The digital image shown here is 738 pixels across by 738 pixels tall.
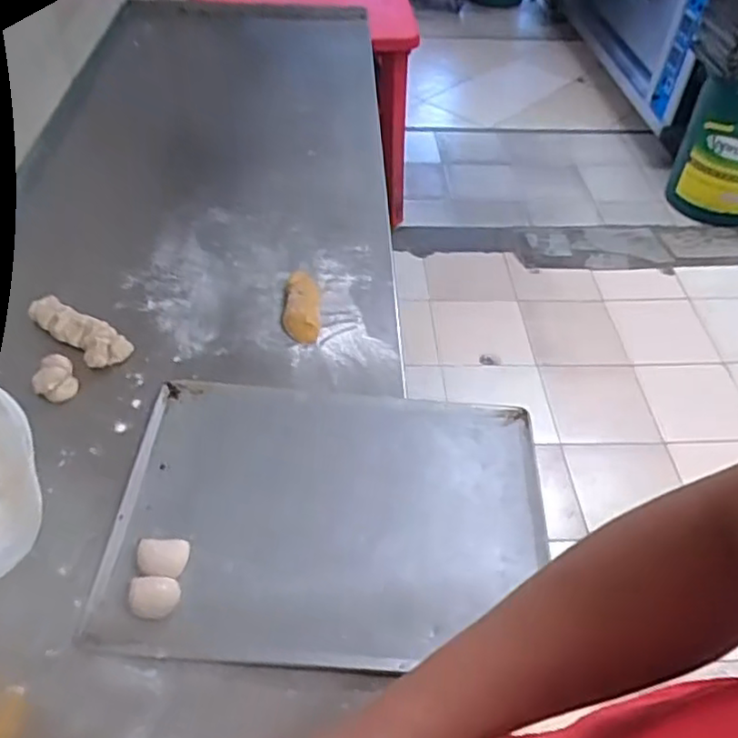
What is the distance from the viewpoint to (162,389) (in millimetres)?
829

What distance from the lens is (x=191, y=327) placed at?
36.32 inches

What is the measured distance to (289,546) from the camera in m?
0.702

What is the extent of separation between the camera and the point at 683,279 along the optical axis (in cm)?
241.8

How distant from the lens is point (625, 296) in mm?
2334

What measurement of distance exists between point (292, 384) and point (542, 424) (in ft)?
4.179

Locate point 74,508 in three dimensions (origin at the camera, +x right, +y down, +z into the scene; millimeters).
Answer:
(-318, 151, 722)

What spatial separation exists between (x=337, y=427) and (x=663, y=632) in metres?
0.492

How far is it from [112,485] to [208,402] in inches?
5.78

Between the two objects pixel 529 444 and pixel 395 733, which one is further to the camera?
pixel 529 444

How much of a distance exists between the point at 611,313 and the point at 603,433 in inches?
20.52

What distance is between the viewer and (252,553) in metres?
0.692

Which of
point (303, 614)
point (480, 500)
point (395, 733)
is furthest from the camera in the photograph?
point (480, 500)

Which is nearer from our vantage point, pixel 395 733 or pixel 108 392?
pixel 395 733

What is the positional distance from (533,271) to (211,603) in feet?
6.491

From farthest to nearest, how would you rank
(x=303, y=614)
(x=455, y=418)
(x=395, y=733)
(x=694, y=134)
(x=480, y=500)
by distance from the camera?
(x=694, y=134)
(x=455, y=418)
(x=480, y=500)
(x=303, y=614)
(x=395, y=733)

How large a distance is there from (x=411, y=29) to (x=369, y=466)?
1989mm

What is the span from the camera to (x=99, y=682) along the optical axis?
0.596 metres

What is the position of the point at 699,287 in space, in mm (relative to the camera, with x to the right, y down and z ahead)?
(1176, -290, 2378)

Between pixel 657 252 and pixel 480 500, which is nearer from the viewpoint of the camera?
pixel 480 500

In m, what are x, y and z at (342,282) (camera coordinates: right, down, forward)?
(-0.040, -0.130, 1.004)

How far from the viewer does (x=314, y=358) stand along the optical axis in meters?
0.881

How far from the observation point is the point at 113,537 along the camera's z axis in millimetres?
691
